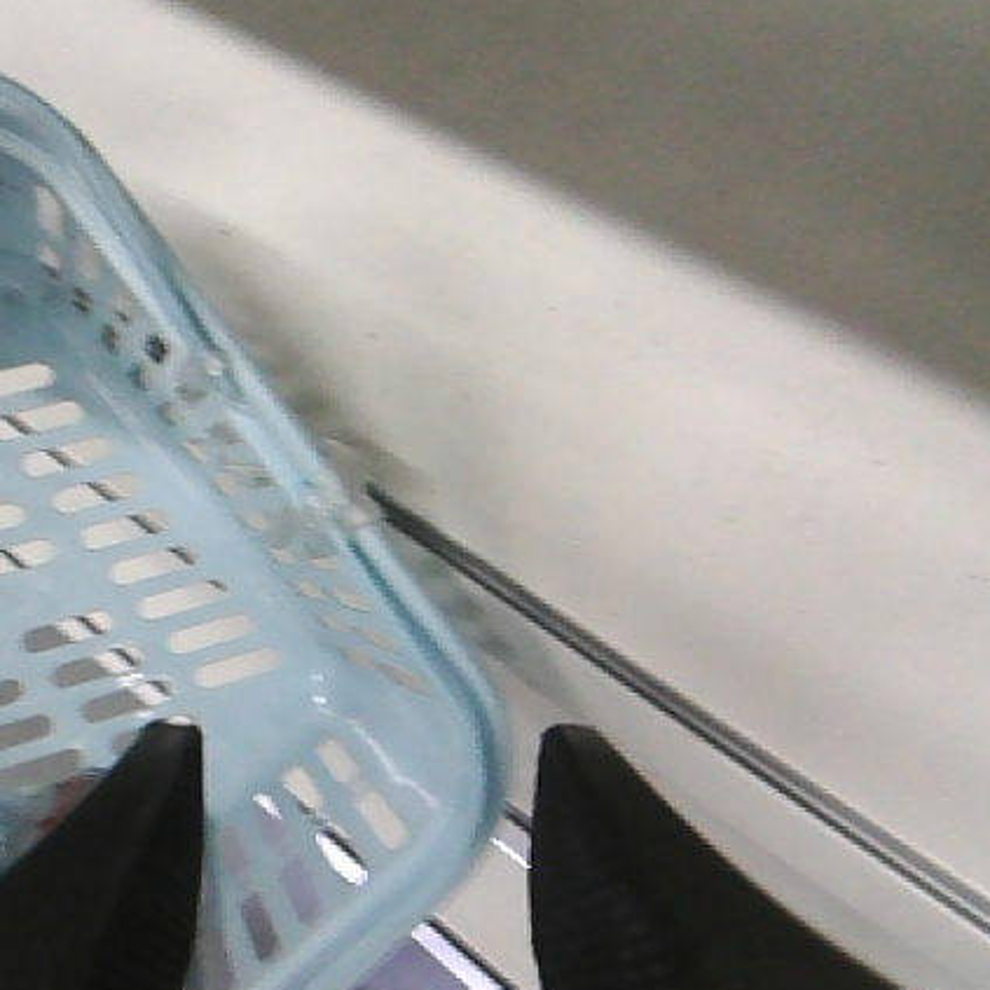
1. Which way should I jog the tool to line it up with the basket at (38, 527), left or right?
Left.
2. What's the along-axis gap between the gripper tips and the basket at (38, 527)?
304 millimeters.
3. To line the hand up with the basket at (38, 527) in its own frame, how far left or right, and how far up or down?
Left by 122 millimeters and down by 90 millimeters.
